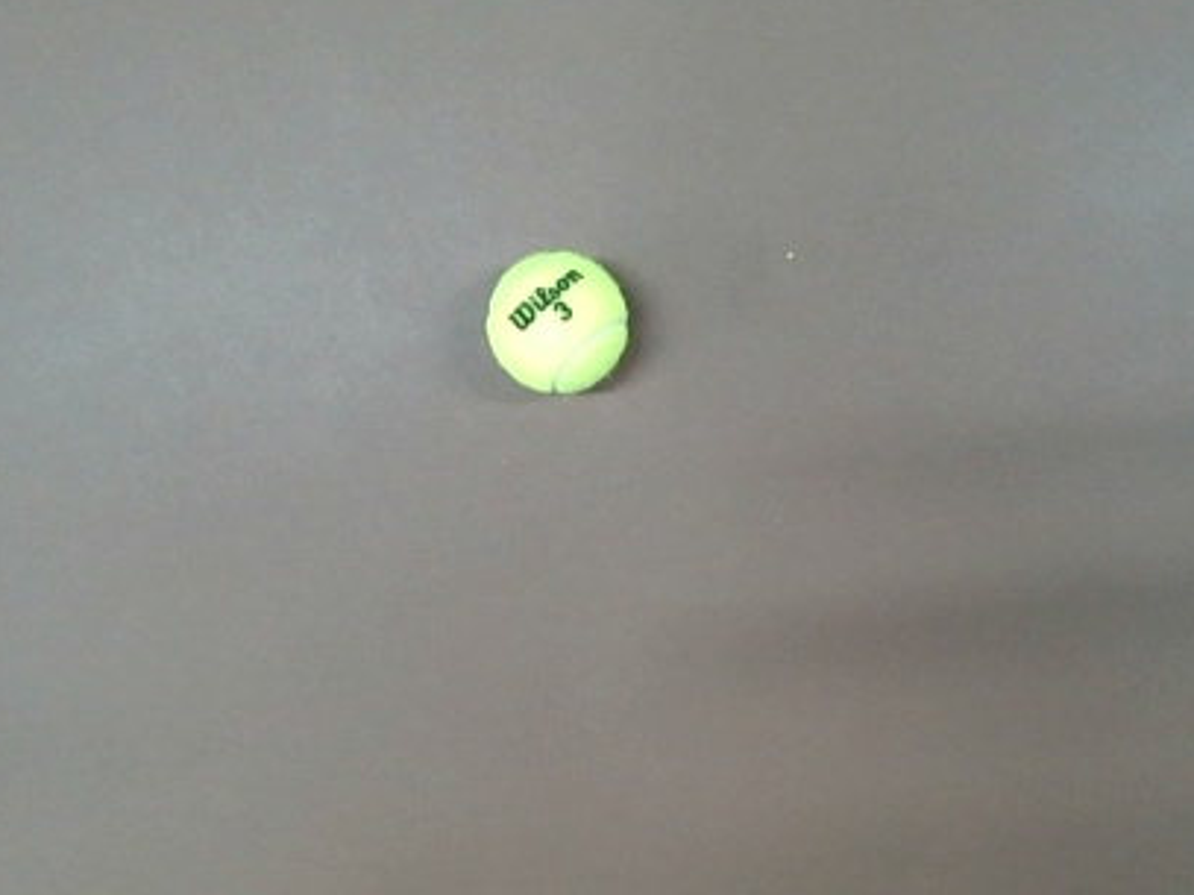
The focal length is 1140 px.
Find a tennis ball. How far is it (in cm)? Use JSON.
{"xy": [555, 312], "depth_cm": 53.3}
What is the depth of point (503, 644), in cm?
63.1
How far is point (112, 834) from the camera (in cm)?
65.8
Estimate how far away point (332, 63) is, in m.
0.572
